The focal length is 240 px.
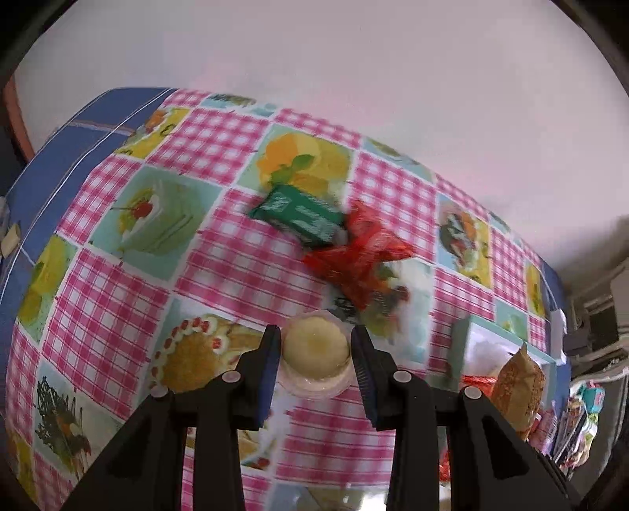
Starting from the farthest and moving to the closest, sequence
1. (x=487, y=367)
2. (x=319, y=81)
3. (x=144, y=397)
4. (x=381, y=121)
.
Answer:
(x=381, y=121), (x=319, y=81), (x=487, y=367), (x=144, y=397)

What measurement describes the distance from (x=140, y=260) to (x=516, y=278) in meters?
0.529

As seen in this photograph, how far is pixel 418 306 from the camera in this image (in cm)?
23.5

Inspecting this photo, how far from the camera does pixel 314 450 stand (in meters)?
0.155

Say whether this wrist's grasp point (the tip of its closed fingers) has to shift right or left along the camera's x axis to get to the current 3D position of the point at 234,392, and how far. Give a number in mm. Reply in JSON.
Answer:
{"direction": "left", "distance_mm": 25}

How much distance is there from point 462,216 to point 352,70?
0.845ft

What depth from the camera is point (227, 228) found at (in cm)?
21.5

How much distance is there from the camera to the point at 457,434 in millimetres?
52

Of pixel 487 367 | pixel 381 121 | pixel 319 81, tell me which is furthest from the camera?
pixel 381 121

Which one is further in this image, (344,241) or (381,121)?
(381,121)

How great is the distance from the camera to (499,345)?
0.239 m

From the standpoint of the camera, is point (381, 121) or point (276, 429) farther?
point (381, 121)

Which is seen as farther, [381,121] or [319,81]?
[381,121]

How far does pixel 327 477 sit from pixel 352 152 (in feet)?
1.173

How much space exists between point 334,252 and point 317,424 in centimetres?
14.2

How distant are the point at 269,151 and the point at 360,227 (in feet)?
0.505

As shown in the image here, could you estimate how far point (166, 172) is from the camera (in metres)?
0.220

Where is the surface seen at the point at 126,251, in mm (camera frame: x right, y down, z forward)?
(-174, -17, 176)

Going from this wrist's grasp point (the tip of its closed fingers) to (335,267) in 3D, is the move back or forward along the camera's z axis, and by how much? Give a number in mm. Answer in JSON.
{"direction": "forward", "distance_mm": 68}

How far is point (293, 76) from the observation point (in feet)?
0.836

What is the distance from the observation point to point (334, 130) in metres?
0.298

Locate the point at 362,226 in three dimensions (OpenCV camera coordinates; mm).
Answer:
(41, -36, 196)

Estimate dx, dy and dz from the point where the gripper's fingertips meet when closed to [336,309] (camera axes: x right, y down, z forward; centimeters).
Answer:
(2.0, 0.0, 8.0)

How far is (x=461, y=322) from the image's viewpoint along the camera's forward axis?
0.726 feet

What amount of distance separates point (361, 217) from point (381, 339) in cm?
11.1

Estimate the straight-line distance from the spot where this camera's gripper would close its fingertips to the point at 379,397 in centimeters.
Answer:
6.6

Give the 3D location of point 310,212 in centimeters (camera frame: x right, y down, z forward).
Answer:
(-0.3, -5.1, 21.3)
